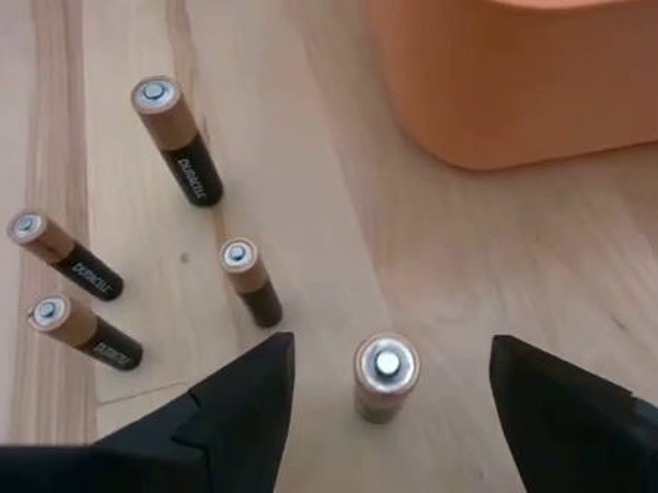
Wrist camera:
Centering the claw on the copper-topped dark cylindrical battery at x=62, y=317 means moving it 0.076 meters to the left and 0.007 meters up.
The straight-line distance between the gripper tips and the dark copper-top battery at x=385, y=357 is 0.013 meters.
